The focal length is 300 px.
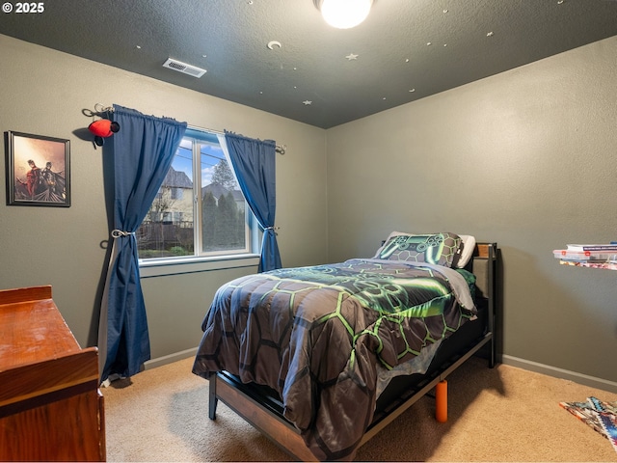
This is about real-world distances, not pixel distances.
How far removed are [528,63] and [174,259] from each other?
327 centimetres

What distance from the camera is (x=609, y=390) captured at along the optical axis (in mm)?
2031

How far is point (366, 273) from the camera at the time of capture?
1998 millimetres

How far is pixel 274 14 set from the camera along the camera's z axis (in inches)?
68.5

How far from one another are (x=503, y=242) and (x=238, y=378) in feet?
7.43

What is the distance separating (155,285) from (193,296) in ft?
1.11

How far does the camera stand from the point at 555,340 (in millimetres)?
2250

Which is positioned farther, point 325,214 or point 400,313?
point 325,214

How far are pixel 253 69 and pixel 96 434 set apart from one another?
7.88 feet

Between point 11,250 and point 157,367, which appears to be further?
point 157,367

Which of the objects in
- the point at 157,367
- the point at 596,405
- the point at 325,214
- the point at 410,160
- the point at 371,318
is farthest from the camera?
the point at 325,214

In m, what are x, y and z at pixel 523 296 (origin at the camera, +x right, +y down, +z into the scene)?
(1.70, 0.52, 2.40)

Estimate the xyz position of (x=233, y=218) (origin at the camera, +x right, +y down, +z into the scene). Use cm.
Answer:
(-77, -13, 312)

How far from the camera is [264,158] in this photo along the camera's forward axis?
3111mm

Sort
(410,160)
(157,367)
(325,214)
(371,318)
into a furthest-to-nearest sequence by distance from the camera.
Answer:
(325,214), (410,160), (157,367), (371,318)

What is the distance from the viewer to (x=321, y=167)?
376cm

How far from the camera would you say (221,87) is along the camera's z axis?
104 inches

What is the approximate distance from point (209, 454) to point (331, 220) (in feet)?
8.88

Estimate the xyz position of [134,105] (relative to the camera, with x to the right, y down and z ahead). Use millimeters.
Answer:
(-1369, -990, 2377)

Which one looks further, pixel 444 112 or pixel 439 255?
pixel 444 112

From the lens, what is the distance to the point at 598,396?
1.97m

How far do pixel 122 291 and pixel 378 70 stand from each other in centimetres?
256

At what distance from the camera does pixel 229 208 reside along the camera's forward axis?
3086 mm
